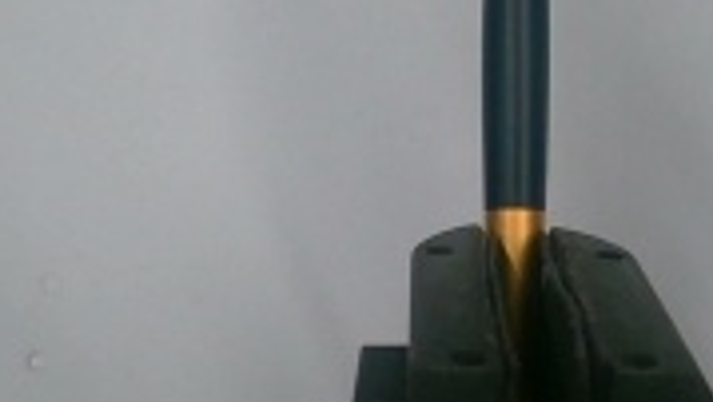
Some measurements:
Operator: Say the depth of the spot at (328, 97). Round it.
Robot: approx. 18 centimeters
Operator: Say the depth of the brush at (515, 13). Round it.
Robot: approx. 9 centimeters
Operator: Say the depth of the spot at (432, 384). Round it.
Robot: approx. 7 centimeters
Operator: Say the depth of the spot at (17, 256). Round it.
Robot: approx. 17 centimeters
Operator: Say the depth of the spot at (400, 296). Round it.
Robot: approx. 16 centimeters
